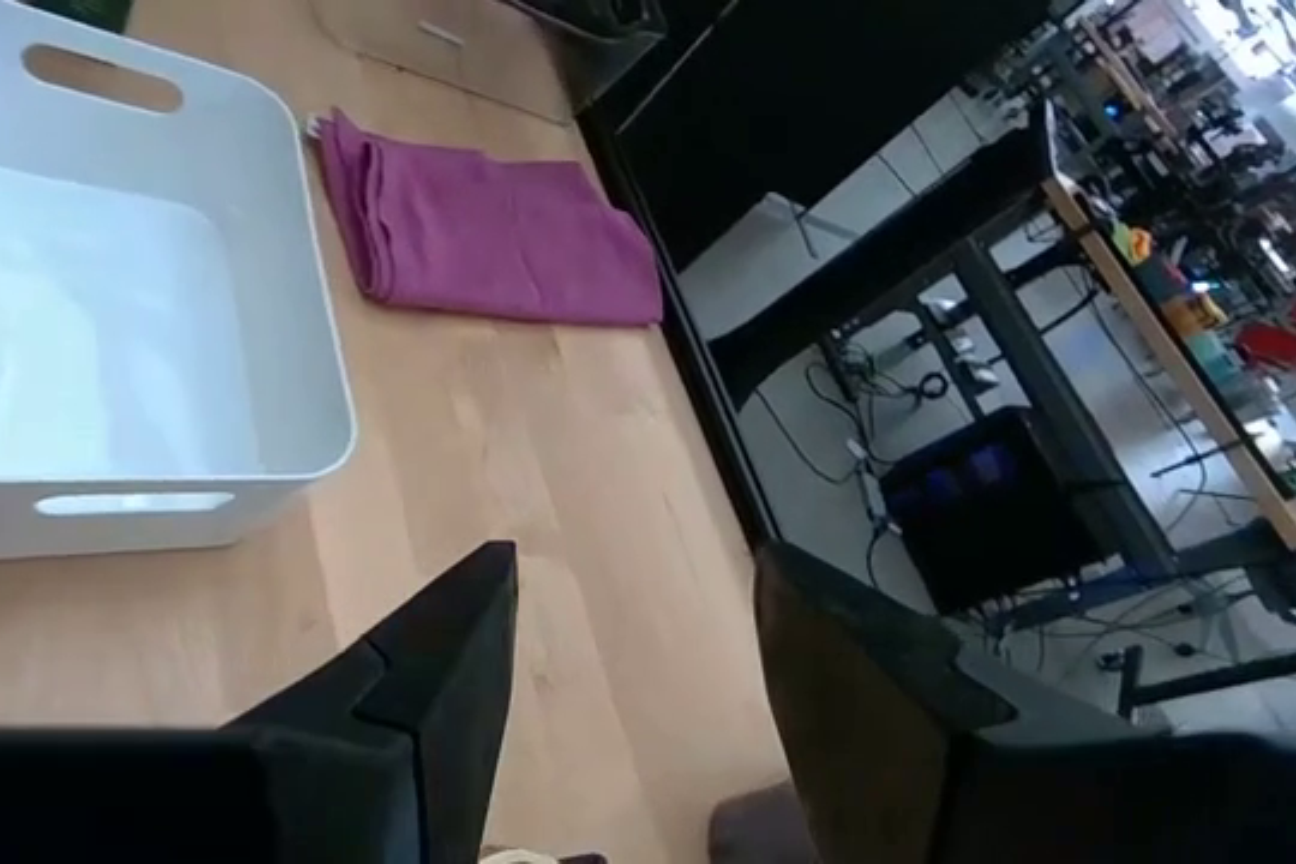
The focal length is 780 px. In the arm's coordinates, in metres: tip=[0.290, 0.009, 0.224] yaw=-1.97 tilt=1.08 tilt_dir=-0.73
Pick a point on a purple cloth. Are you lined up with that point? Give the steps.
Purple cloth: pixel (486, 236)
Going straight down, the gripper lands at: (234, 824)
Gap right in the image ~ 0.070 m
Gap up in the image ~ 0.344 m
Image right, in the arm's axes = (cos(yaw), sin(yaw)) = (cos(-1.97), sin(-1.97)) = (-0.389, -0.921)
Image up, in the arm's axes = (-sin(yaw), cos(yaw)) = (0.921, -0.389)
Move = gap right * image right + gap up * image up = 0.070 * (-0.389, -0.921) + 0.344 * (0.921, -0.389) = (0.290, -0.198) m
New position = tip + move = (0.290, 0.009) + (0.290, -0.198) = (0.580, -0.189) m
Distance to move = sqrt(0.290**2 + (-0.198)**2) = 0.351 m
Lined up (within 0.02 m)? 0.351 >= 0.02, so no
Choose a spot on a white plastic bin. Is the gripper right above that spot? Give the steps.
White plastic bin: pixel (106, 406)
Going straight down, the gripper lands at: (234, 824)
Gap right in the image ~ -0.088 m
Gap up in the image ~ 0.146 m
Image right, in the arm's axes = (cos(yaw), sin(yaw)) = (cos(-1.97), sin(-1.97)) = (-0.389, -0.921)
Image up, in the arm's axes = (-sin(yaw), cos(yaw)) = (0.921, -0.389)
Move = gap right * image right + gap up * image up = -0.088 * (-0.389, -0.921) + 0.146 * (0.921, -0.389) = (0.169, 0.024) m
New position = tip + move = (0.290, 0.009) + (0.169, 0.024) = (0.459, 0.033) m
Distance to move = sqrt(0.169**2 + 0.024**2) = 0.171 m
Lined up (within 0.02 m)? 0.171 >= 0.02, so no
